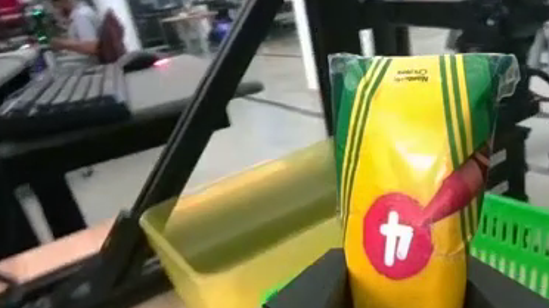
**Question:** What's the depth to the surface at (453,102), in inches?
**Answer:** About 3.1 in.

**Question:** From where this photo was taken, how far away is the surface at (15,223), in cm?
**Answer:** Maybe 69.5 cm.

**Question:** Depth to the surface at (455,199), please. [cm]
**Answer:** 7.8 cm from the camera.

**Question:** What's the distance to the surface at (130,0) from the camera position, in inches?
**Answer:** 165.9 in from the camera.

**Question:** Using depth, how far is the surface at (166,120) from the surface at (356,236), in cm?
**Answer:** Around 63.1 cm, point to point.

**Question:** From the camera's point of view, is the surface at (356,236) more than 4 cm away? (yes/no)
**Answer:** yes

